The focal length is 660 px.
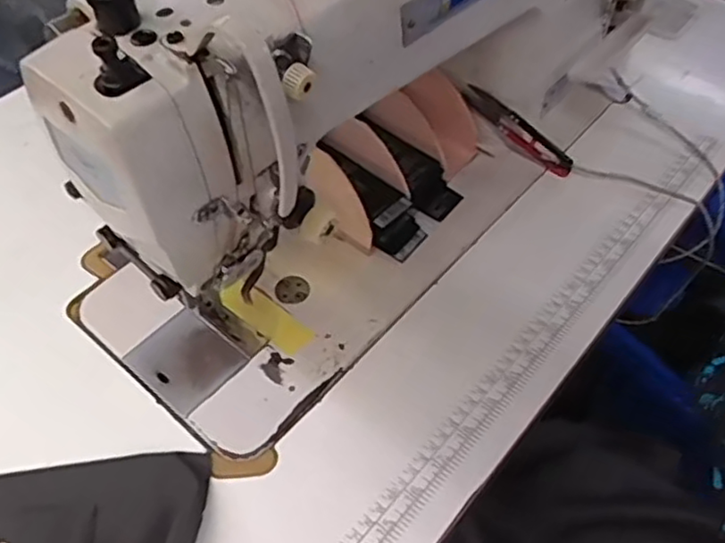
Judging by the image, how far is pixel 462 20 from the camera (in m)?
0.377

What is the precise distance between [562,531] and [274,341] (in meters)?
0.282

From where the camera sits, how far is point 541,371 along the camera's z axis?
432mm

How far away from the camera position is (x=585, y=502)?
0.533 m

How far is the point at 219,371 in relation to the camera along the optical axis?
17.15 inches

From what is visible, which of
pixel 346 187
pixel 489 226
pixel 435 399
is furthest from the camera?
pixel 489 226

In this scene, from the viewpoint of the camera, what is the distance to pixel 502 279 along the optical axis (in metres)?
0.481

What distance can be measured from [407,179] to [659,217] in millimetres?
197

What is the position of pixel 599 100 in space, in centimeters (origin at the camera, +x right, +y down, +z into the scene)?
(21.1, -15.3, 59.1)

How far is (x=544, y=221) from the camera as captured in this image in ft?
1.670

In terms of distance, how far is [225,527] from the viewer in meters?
0.377

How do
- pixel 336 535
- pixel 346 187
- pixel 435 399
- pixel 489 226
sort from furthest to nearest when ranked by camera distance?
pixel 489 226 → pixel 346 187 → pixel 435 399 → pixel 336 535

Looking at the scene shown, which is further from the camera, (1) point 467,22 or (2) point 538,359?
(2) point 538,359

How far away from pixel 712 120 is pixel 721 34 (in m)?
0.171

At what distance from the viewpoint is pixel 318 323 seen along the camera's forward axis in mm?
458

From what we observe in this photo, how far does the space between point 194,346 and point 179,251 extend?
0.471ft

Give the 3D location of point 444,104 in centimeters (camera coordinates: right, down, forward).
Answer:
(6.6, -13.5, 53.2)

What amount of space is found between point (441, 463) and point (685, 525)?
9.85 inches

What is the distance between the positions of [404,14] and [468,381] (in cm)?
22.7

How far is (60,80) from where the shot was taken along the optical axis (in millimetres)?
268

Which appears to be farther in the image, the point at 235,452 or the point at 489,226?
the point at 489,226

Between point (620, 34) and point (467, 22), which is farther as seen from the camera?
point (620, 34)

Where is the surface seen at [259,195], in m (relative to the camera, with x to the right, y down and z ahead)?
(-0.053, -0.039, 0.342)
